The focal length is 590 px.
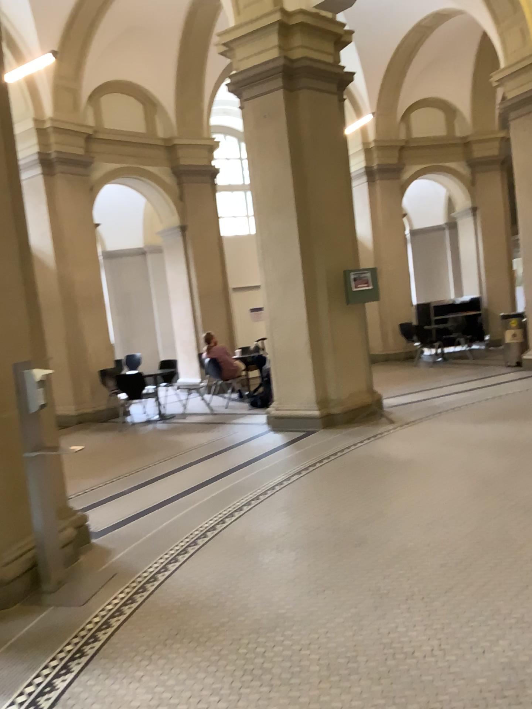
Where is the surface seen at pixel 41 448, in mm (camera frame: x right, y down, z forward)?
(-1401, 598, 3682)

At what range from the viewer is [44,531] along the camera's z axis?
3.43 meters

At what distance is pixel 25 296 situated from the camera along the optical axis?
3.82 metres

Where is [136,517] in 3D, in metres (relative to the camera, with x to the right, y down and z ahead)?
(-0.99, 1.25, 4.49)

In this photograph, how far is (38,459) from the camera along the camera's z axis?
343 cm

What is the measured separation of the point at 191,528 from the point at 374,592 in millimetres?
1581

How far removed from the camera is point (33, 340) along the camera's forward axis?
3.92 meters

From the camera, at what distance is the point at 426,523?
3.77 meters

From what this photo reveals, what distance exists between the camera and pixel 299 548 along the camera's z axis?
3.61 m

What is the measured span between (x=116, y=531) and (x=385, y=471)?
2.20m

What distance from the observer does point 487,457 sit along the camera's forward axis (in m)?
4.99

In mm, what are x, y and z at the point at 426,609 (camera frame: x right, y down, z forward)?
(744, 1197, 2762)

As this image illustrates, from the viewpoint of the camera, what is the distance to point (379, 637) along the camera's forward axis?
258cm

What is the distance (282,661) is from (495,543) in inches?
60.4

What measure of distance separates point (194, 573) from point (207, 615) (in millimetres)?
504

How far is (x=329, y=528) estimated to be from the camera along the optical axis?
3861 mm

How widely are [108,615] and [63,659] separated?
1.26ft
